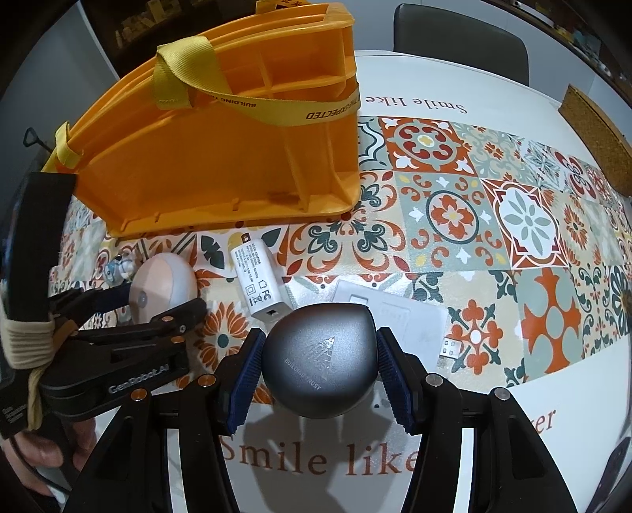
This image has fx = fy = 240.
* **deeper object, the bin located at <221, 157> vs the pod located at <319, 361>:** The bin
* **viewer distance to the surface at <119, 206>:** 0.18 metres
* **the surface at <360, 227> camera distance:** 0.19 metres
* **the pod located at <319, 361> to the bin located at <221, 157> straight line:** 0.14 metres
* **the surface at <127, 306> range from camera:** 0.19 metres
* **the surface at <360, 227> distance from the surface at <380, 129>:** 0.14 metres
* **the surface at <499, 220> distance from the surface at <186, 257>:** 0.29 metres
